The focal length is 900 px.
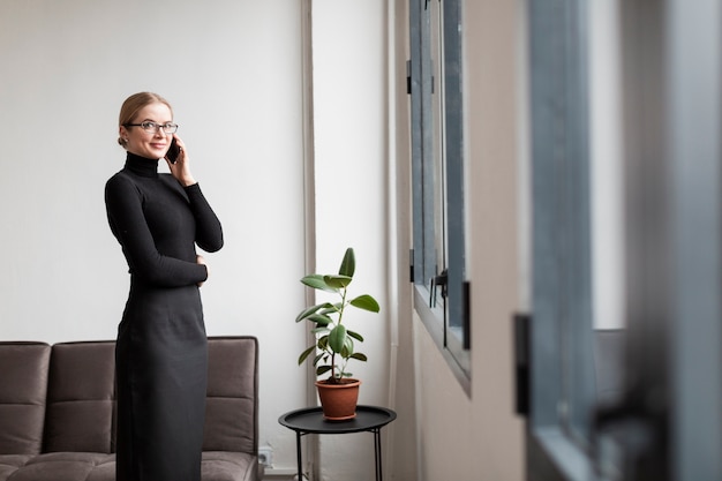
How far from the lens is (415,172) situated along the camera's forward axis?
3795 mm

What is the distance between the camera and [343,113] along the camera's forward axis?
411 cm

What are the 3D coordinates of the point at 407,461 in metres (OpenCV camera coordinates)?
(0.21, 0.99, 4.04)

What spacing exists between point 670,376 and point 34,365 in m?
3.62

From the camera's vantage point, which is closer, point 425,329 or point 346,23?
point 425,329

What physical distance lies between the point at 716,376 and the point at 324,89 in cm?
359

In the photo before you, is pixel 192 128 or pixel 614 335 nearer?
pixel 614 335

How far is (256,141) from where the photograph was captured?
4281 millimetres

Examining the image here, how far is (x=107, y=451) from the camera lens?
12.3 feet

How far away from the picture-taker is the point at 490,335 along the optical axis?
1489mm

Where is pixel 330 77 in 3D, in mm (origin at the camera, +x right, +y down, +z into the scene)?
(-139, -739, 4105)

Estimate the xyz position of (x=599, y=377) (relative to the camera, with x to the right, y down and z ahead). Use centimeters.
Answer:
(35, 20, 132)

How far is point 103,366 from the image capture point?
383 centimetres

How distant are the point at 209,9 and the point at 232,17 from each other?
116 mm

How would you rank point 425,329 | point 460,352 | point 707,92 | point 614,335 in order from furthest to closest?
point 425,329 → point 460,352 → point 614,335 → point 707,92

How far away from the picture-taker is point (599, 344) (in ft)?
4.82

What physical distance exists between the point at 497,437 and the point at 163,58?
3.25 metres

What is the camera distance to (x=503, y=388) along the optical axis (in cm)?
140

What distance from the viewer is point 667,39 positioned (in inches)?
24.5

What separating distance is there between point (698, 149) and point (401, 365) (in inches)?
137

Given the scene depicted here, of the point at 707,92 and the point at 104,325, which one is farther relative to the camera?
the point at 104,325

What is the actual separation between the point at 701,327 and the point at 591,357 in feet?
1.60

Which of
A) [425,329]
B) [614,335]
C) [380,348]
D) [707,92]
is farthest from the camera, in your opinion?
[380,348]
